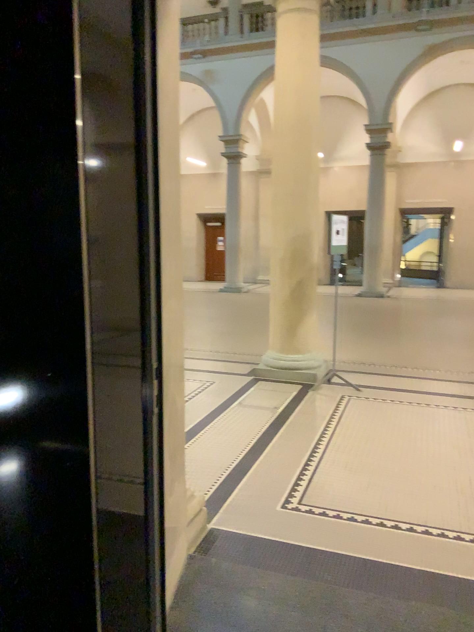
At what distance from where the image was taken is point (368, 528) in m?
2.80

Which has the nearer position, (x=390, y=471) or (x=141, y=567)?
(x=141, y=567)

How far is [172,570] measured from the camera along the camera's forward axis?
7.71 feet

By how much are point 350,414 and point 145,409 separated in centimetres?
314

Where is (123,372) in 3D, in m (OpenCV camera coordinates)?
(-0.37, 0.21, 1.72)

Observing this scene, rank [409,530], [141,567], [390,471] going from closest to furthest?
[141,567]
[409,530]
[390,471]

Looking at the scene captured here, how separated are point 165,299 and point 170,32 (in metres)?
1.06

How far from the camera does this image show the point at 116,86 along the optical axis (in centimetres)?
161

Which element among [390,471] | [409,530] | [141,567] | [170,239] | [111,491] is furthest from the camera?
[390,471]

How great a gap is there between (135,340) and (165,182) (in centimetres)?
75

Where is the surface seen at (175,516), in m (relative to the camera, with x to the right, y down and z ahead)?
(-0.27, 0.92, 2.33)

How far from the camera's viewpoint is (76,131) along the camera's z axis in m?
1.42

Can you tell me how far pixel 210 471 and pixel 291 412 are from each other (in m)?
1.39

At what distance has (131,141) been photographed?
1697 mm

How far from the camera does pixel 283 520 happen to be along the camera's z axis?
290cm

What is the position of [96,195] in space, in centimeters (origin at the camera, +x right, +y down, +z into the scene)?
(-41, -33, 154)

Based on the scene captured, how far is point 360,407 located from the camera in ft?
15.9

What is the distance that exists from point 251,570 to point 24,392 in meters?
1.50

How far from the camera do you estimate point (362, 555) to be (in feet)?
8.41

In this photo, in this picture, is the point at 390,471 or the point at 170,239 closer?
the point at 170,239

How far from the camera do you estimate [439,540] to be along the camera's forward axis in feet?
8.79

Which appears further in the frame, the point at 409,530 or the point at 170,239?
the point at 409,530

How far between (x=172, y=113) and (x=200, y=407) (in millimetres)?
3181
